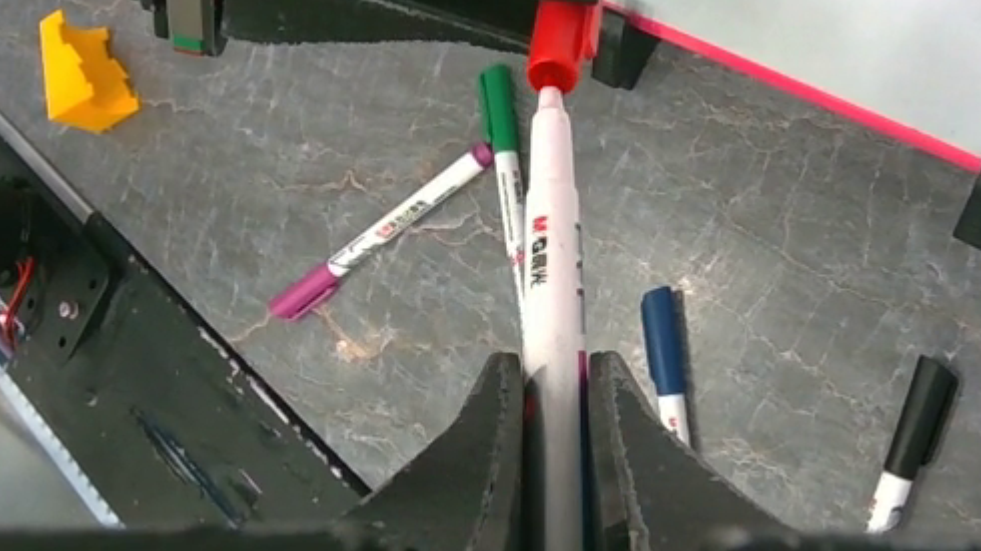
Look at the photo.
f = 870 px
Operator: What's the minimum gripper opening that fits around the small red marker cap (centimeters)? Number only.
Robot: 1.4
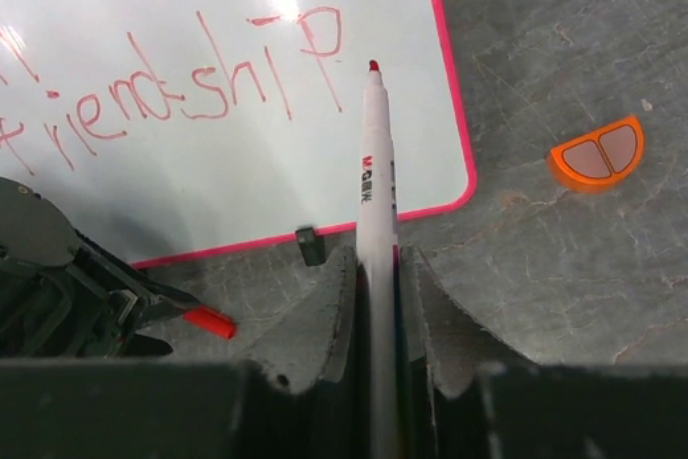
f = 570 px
Operator: What's the minimum gripper opening that fits around the orange block at (594, 160) (centimeters)? Number only.
Robot: 4.0
